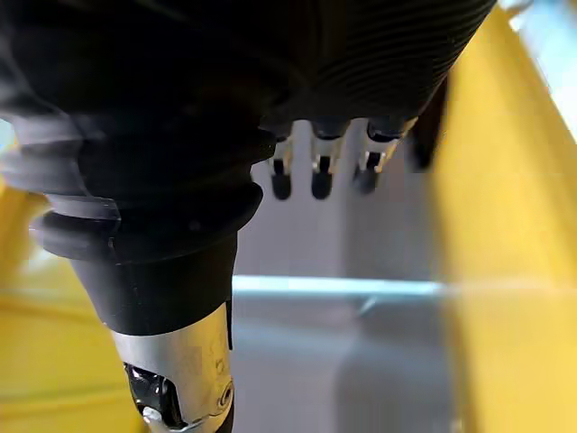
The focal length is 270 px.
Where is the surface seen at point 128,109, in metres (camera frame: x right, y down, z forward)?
(-0.026, -0.020, 0.047)

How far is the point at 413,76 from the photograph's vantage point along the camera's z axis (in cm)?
7.7

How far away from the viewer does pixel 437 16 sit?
0.06 meters

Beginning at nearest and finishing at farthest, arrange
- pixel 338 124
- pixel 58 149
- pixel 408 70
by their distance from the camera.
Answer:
pixel 58 149 → pixel 408 70 → pixel 338 124

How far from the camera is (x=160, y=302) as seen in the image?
7.4cm

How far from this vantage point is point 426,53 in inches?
2.73

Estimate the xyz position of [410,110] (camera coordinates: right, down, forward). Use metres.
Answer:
(0.043, -0.038, 0.090)

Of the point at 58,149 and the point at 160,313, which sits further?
the point at 160,313

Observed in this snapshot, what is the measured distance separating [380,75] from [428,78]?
17mm

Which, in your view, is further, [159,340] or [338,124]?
[338,124]

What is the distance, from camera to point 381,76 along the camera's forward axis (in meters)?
0.07

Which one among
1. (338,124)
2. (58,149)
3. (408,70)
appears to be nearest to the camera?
(58,149)

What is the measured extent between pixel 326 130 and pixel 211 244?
87mm

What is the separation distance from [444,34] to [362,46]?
0.02 metres

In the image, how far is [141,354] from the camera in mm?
82

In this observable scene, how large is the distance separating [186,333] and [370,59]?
0.09 m

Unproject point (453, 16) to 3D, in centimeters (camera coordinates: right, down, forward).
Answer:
(4.0, -4.9, 6.3)

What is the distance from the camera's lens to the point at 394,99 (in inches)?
3.28

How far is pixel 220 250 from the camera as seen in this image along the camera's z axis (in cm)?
7.9

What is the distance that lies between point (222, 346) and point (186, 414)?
28 millimetres

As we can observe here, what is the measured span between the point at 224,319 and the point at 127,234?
4.8cm

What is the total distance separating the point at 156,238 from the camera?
0.200ft

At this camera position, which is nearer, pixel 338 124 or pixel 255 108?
pixel 255 108
